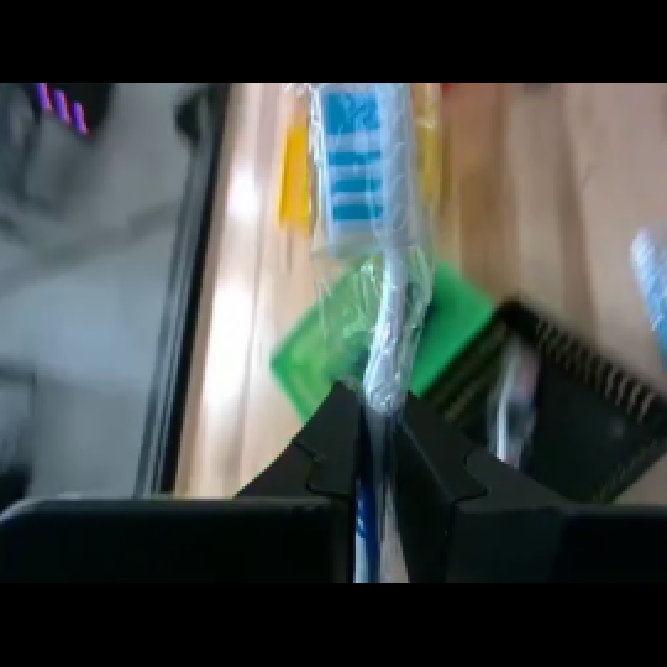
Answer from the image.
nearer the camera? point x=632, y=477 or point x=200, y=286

point x=632, y=477

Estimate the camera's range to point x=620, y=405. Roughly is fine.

27 cm

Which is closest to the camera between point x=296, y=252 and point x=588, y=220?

point x=588, y=220

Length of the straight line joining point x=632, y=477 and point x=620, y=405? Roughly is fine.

4 cm

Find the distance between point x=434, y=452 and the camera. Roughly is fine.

7 cm

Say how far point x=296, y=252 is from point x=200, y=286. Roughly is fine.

16 cm

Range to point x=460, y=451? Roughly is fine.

7 cm

